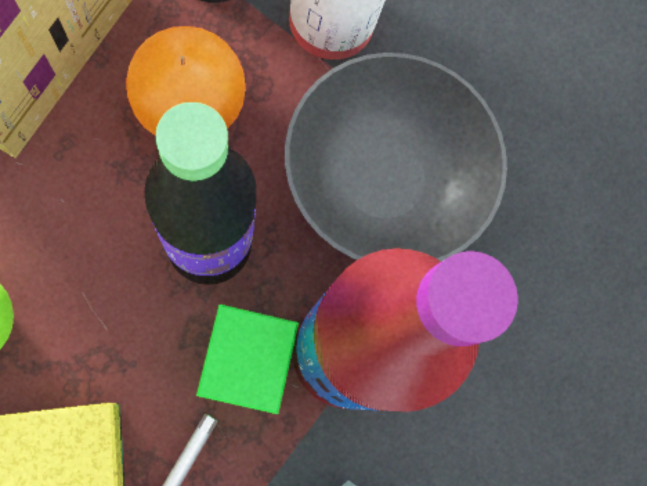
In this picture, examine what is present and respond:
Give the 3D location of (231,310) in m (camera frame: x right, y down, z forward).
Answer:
(-0.055, 0.041, 0.475)

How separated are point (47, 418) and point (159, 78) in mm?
225

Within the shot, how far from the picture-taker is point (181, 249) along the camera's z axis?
1.424 feet

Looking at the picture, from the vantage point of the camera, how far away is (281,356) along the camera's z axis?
47.2 cm

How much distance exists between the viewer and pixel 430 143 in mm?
581

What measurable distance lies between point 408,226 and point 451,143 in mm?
69

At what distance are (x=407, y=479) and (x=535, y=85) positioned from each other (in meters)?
0.31

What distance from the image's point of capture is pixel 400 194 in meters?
0.57

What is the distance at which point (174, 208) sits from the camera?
38.9cm

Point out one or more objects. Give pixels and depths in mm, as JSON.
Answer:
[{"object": "bottle", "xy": [201, 195], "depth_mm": 370}, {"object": "bowl", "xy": [396, 157], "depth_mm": 580}, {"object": "sponge", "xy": [47, 457], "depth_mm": 485}]

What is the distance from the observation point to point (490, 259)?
0.858 feet

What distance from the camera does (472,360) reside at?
36.3 centimetres

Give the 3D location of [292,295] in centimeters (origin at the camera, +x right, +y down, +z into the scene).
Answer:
(-2.2, 3.7, 55.5)

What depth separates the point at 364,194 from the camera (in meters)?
0.57
